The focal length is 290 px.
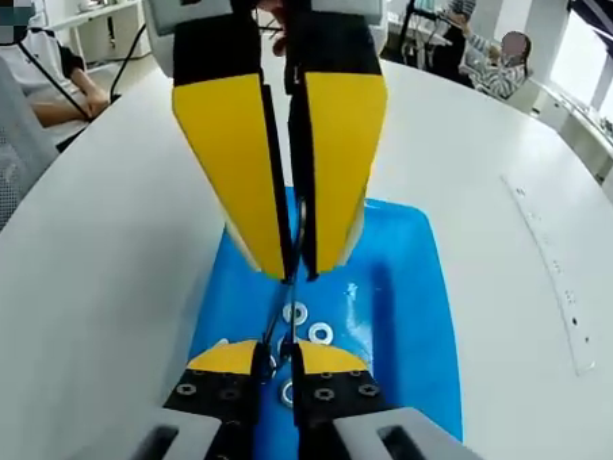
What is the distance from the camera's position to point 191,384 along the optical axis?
0.232 ft

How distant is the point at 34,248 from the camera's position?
15.6cm

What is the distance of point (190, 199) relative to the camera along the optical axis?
0.22 metres

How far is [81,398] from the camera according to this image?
107 millimetres

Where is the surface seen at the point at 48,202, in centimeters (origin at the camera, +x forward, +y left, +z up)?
(18.8, 24.3, 2.3)

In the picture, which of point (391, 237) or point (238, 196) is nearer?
point (238, 196)

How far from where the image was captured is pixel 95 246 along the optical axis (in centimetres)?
17.4

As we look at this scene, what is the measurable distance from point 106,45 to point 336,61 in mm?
3898

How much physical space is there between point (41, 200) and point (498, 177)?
554 mm

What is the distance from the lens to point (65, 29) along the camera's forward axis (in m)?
1.38

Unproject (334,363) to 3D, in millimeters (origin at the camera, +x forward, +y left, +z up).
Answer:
(92, -11, -47)

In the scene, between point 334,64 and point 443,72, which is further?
point 443,72

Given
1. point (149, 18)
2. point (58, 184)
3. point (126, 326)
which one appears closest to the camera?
point (149, 18)

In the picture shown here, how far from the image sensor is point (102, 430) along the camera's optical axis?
99 mm

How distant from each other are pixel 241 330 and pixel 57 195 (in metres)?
0.22

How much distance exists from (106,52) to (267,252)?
12.900 ft

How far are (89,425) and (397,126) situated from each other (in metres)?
0.45

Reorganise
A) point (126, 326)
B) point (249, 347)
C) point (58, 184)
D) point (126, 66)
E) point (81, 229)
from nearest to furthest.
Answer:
point (249, 347) → point (126, 326) → point (81, 229) → point (58, 184) → point (126, 66)

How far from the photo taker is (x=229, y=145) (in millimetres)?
58

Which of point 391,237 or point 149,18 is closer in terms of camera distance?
point 149,18

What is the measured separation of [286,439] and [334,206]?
131 millimetres

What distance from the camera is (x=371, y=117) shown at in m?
0.06

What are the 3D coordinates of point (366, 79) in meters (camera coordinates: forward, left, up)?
(0.061, -0.015, 0.036)
